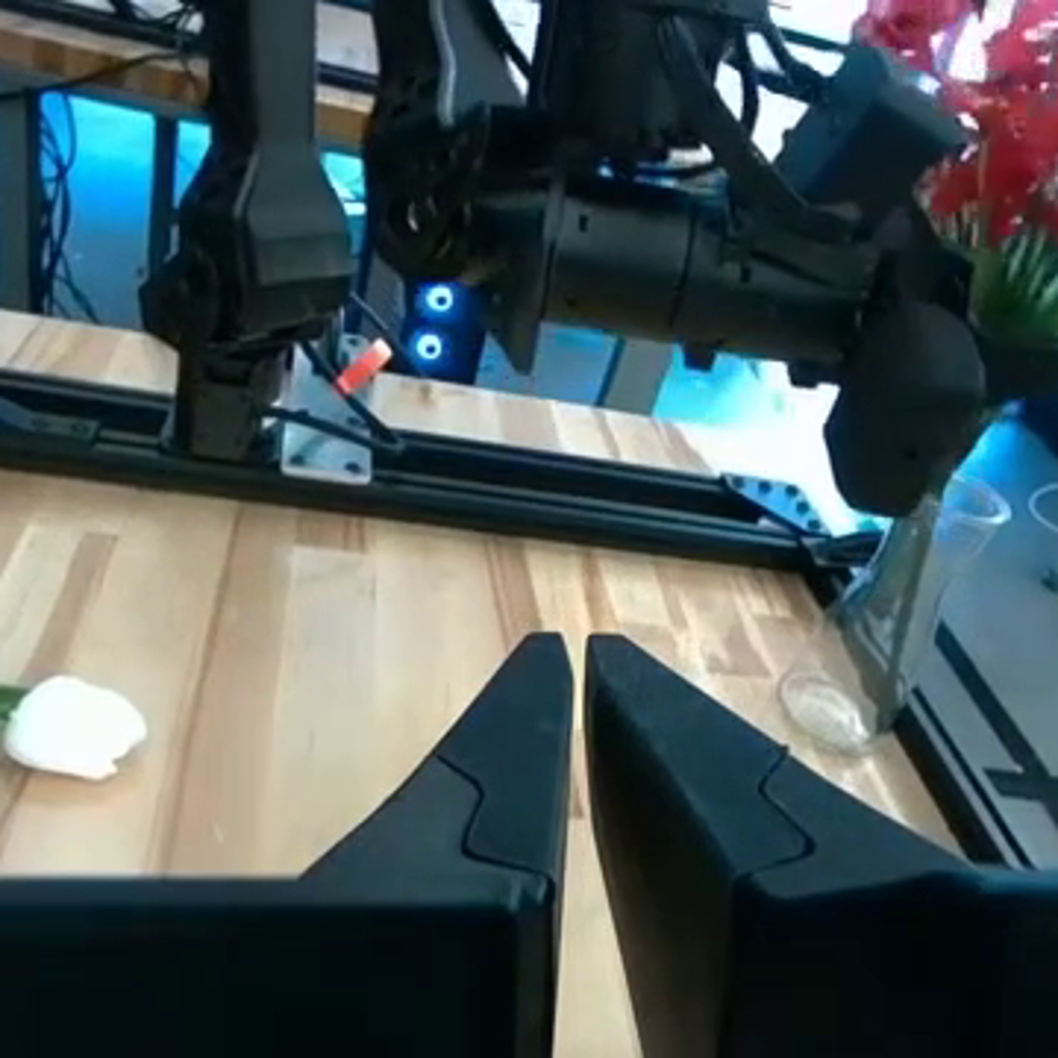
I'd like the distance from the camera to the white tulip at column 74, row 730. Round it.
It's 14 in away.

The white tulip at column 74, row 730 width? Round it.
Somewhere near 2 in.

